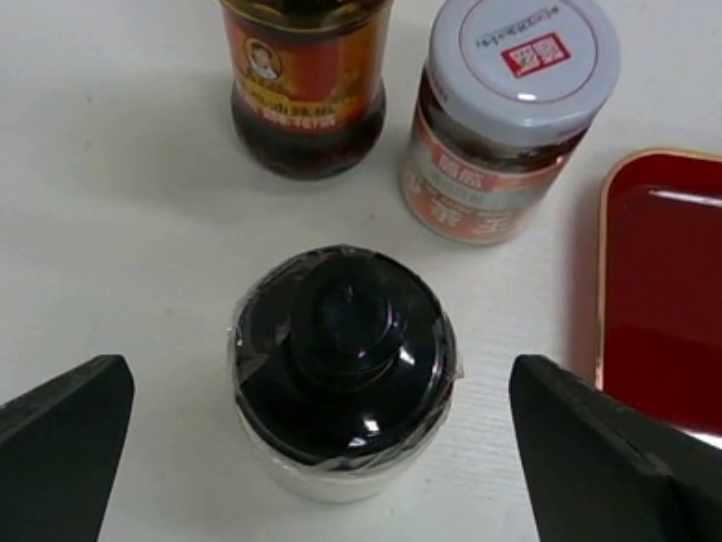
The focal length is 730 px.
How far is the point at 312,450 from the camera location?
6.72 inches

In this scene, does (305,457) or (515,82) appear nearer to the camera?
(305,457)

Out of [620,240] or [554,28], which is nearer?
[554,28]

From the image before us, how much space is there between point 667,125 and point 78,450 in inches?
11.94

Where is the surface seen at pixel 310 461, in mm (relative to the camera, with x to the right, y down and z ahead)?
(-12, 46, 172)

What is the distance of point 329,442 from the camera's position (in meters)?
0.17

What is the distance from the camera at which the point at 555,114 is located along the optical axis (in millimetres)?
226

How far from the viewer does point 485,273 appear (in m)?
0.31

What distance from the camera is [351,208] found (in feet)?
1.03

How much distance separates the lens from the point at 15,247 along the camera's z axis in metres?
0.30

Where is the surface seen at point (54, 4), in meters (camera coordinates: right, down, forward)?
(-0.147, -0.128, 0.344)

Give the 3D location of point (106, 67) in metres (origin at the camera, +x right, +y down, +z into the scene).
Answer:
(-0.118, -0.094, 0.333)

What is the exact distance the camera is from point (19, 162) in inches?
12.33

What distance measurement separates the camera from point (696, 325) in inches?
11.86

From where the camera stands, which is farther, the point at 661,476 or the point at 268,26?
the point at 268,26

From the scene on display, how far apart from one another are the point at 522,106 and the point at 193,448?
0.17m

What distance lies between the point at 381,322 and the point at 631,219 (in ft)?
0.67

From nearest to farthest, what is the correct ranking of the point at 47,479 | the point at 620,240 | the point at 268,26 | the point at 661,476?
the point at 661,476 → the point at 47,479 → the point at 268,26 → the point at 620,240

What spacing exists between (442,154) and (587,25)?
0.06m

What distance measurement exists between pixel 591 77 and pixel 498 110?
33 mm

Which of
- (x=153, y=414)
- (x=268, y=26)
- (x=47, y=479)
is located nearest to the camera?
(x=47, y=479)

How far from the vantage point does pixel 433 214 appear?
0.29 meters

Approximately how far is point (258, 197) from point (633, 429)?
234 millimetres
